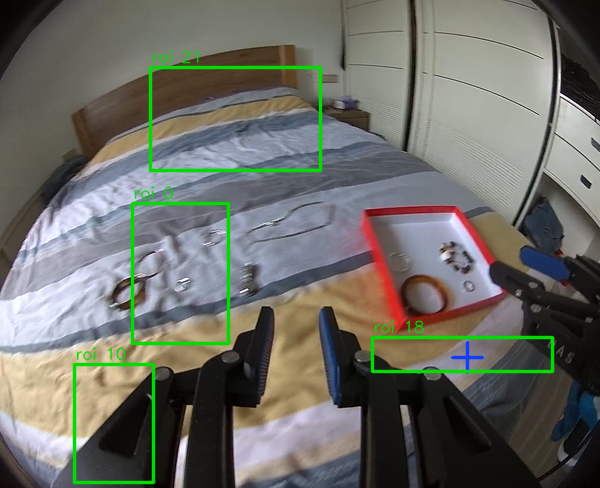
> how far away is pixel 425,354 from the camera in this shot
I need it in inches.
roughly 9.2 inches
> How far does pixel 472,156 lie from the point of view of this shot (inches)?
roughly 35.3 inches
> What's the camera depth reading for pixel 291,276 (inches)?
roughly 13.2 inches
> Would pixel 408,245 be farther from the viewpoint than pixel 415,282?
yes
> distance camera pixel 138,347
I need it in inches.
roughly 9.7 inches
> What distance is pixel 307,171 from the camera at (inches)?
roughly 22.1 inches
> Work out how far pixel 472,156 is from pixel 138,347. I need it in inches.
roughly 58.6 inches
